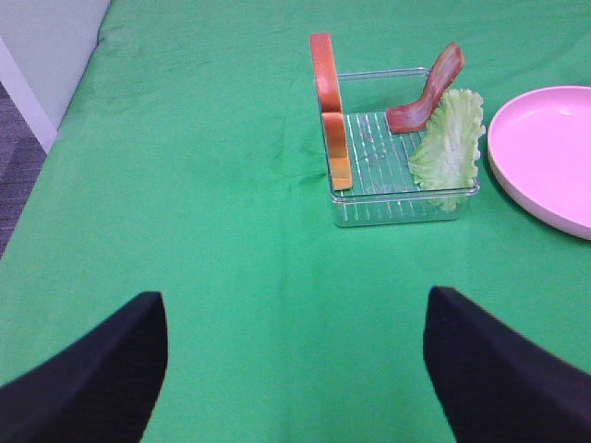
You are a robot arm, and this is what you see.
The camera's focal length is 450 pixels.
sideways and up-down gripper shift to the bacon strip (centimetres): right: 16, then up: 0
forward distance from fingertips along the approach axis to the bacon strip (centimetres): 42
